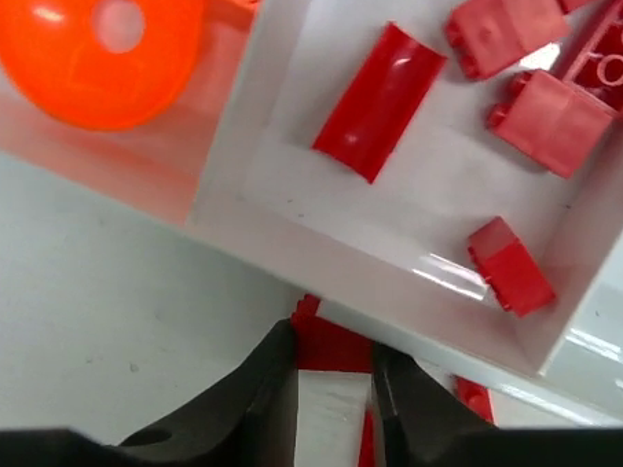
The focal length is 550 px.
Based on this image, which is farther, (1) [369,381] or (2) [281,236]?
(1) [369,381]

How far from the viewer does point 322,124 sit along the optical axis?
0.134m

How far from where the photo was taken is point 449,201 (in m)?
0.135

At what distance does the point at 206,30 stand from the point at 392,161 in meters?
0.054

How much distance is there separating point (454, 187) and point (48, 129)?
0.338ft

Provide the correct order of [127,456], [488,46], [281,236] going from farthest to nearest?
1. [281,236]
2. [488,46]
3. [127,456]

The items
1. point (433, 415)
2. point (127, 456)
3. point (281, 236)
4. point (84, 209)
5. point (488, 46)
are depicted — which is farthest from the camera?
point (84, 209)

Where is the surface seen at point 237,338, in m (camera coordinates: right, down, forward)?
(-0.021, 0.030, 0.157)

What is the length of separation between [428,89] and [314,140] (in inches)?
1.21

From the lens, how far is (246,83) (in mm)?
121

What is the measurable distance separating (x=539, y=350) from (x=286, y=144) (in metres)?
0.078

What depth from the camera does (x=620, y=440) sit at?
0.103 feet

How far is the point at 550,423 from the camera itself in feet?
0.492

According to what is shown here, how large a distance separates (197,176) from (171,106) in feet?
0.059

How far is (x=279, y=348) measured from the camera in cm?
11.8

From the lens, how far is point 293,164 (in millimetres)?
137

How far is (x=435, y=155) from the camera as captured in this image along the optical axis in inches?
5.21

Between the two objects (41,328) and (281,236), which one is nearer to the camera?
(281,236)

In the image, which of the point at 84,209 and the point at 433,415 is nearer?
the point at 433,415

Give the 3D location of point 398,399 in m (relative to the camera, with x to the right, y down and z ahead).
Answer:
(0.014, 0.027, 0.087)

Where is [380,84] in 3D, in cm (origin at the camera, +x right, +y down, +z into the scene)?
(1.5, -3.3, 12.2)

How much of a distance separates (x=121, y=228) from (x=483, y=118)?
0.327 feet

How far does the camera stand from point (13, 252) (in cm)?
16.0
